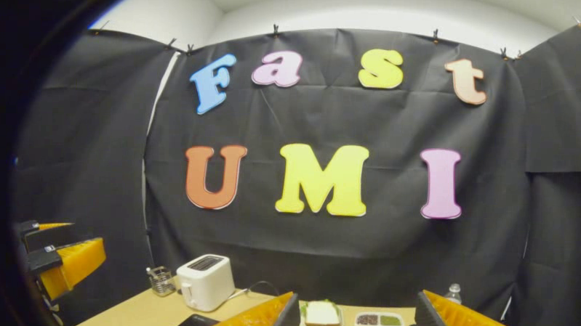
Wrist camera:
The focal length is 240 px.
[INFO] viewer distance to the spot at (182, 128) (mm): 1012
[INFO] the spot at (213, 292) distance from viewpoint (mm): 656
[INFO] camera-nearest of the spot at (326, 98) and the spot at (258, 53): spot at (326, 98)
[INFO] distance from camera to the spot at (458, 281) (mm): 638
